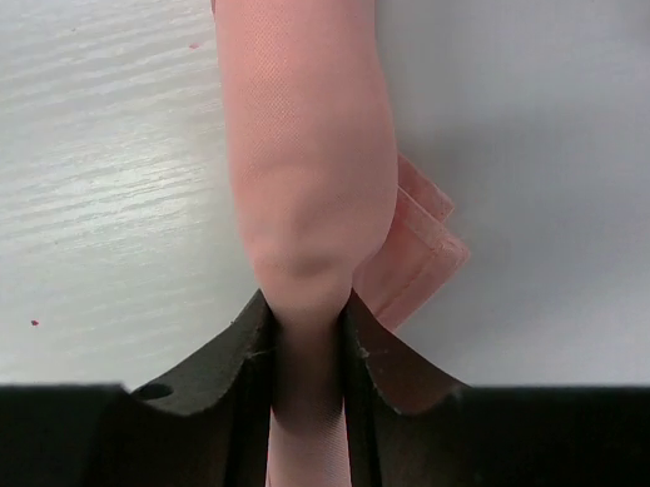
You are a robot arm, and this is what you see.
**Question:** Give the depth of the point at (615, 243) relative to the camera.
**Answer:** 161 millimetres

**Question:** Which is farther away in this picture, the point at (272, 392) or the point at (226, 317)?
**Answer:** the point at (226, 317)

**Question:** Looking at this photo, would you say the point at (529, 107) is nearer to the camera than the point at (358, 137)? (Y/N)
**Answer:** N

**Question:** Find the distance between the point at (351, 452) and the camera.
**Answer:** 117 millimetres

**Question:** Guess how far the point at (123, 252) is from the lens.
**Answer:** 143 millimetres

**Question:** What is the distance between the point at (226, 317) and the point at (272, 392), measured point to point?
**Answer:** 38 millimetres

